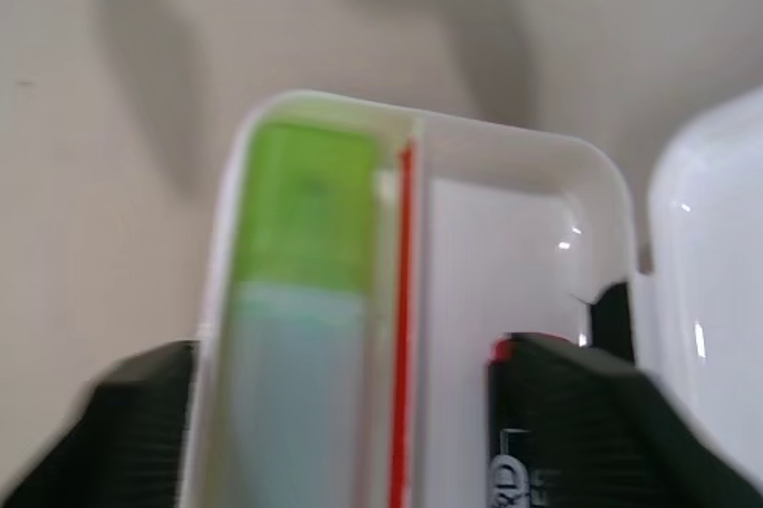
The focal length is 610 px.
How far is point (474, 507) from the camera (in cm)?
12.2
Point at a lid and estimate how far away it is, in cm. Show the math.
Location: (306, 219)
Opposite edges: (243, 200), (373, 213)
Apparent size = √((373 − 243)² + (213 − 200)²) = 131 px
Physical size ≈ 2.9 cm
Distance from the camera = focal length × physical size / apparent size = 610 × 2.9 / 131 = 13.5 cm
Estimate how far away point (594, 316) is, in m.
0.138
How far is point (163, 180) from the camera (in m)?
0.139
